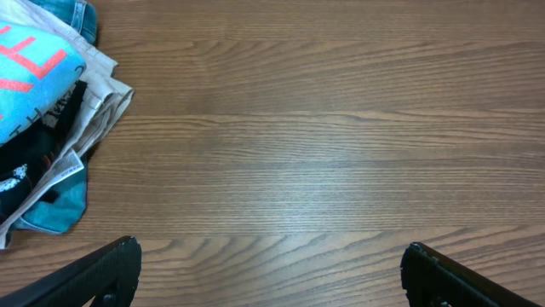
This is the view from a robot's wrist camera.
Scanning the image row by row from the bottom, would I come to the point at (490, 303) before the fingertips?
yes
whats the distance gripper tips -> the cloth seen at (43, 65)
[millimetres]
254
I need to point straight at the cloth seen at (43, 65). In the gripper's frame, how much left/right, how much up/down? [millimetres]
190 left; 39 up
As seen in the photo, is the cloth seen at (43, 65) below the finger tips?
no
